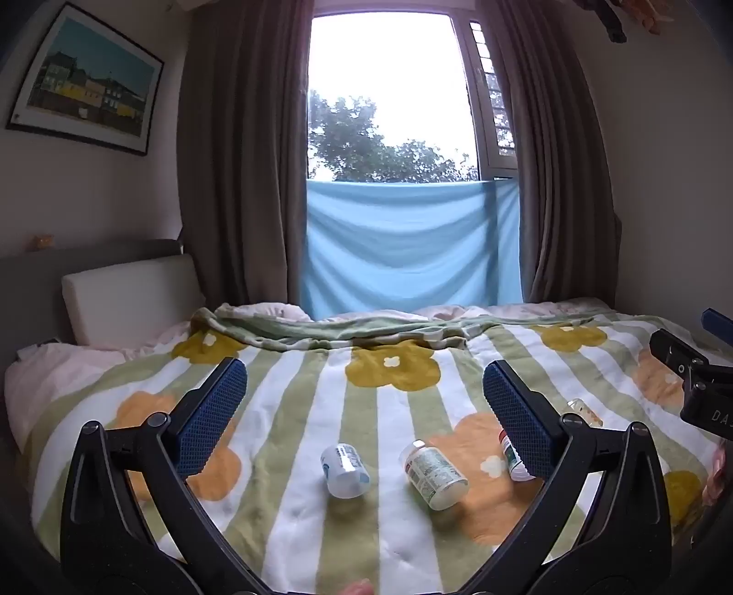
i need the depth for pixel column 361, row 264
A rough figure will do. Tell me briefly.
131 cm from the camera.
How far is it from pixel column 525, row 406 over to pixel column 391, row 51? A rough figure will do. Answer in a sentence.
It comes to 169 cm.
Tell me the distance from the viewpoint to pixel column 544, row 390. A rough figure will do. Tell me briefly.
Close to 52 cm.
